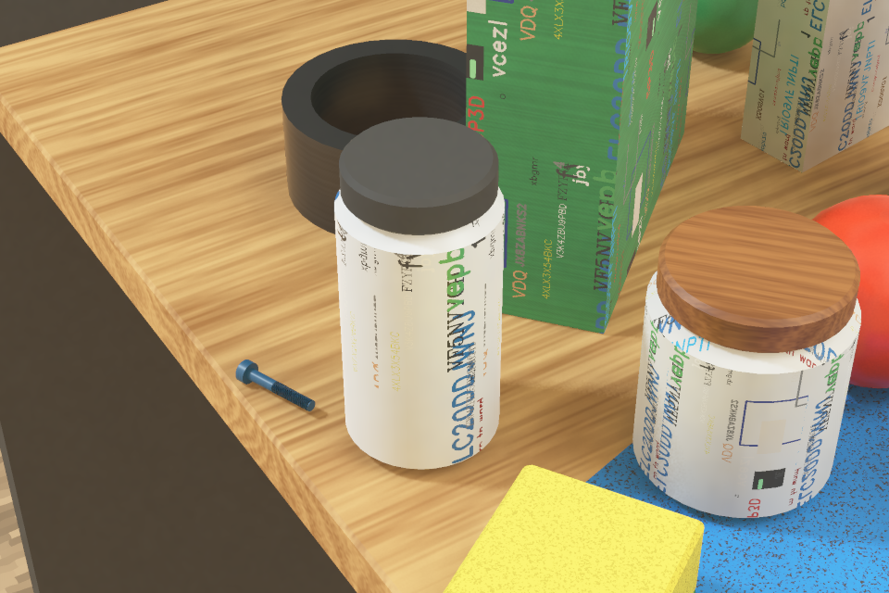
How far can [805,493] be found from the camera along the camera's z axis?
1.996 ft

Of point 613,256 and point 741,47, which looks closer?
point 613,256

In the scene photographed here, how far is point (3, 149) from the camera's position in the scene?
101.4cm

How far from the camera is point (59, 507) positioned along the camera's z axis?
47.23 inches

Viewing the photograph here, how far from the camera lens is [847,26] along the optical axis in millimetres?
757

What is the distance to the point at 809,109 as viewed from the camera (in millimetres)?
774

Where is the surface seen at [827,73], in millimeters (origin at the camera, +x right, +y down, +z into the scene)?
(178, -104, 766)

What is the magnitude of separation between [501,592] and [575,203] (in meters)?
0.189

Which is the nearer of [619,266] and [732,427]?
[732,427]

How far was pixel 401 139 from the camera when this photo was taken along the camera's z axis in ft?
1.918

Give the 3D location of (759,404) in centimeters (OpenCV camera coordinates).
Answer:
(11.0, 3.8, 57.2)

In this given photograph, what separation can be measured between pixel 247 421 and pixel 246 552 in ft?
2.271

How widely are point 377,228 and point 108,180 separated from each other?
265mm

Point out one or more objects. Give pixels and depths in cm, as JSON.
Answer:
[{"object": "jar", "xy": [420, 291], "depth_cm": 57.4}]

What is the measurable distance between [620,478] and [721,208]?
0.363ft

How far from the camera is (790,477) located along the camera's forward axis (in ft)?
1.961

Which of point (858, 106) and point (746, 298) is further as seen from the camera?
point (858, 106)

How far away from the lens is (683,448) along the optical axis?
23.51 inches
